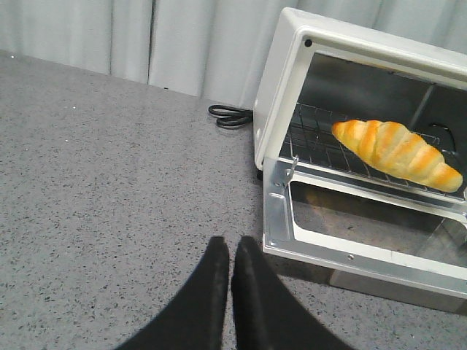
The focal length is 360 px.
1. Checking alignment with the oven at (281, 87): does the arm go left or right?
Right
2. What is the forward (approach-axis) distance from the jaw tips to the oven at (281, 87)?
31.5 cm
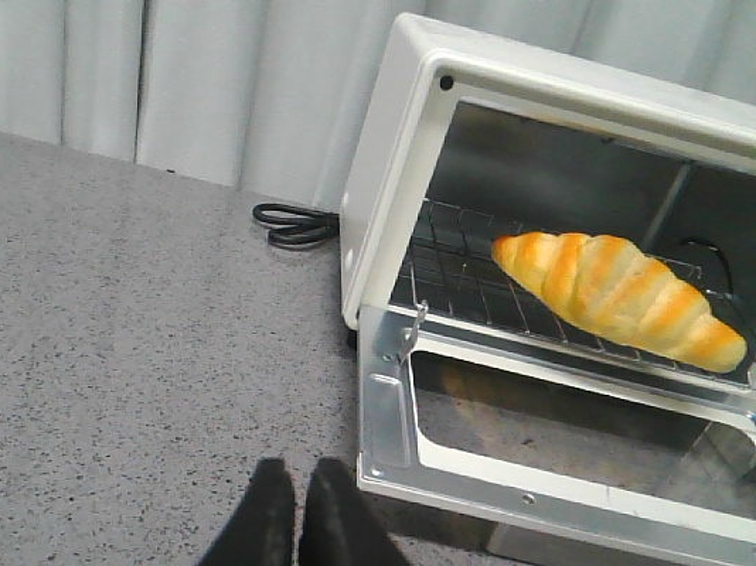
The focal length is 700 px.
3. Checking alignment with the bread: does the arm go left or right?
Right
4. What is the forward (approach-axis) distance from the jaw tips to the bread?
28.1 cm
